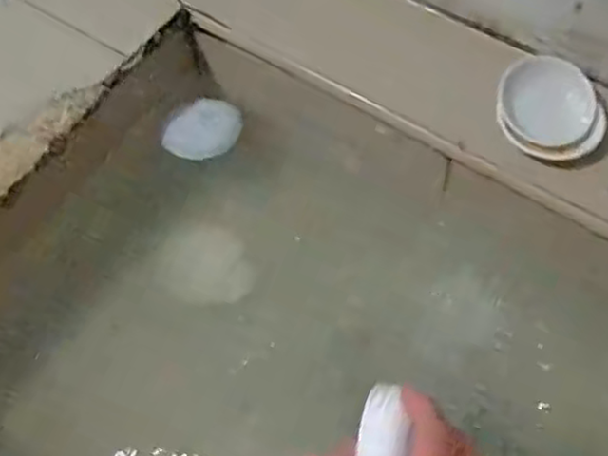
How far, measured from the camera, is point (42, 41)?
82.1 centimetres

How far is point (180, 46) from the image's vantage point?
2.416 feet

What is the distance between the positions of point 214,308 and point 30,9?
1.247 ft

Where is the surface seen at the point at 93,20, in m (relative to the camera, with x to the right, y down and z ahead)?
(-0.240, -0.237, 0.840)

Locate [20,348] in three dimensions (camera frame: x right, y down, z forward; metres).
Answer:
(-0.258, 0.110, 0.665)

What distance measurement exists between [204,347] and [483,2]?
0.421 meters

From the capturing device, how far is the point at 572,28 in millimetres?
631

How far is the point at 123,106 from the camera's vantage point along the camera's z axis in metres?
0.704

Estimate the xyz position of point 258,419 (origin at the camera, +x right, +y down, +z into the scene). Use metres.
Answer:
(-0.043, 0.183, 0.680)

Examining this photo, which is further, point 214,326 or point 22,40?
point 22,40

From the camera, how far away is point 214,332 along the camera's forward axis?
2.303 ft

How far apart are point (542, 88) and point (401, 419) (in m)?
0.354

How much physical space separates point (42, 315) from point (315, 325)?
0.256 m

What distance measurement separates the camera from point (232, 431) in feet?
2.223

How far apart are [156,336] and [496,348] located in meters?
0.324

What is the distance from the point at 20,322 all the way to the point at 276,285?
0.238 m

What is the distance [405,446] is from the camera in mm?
409

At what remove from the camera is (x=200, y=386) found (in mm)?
687

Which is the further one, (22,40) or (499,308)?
(22,40)

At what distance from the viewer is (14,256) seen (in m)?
0.659
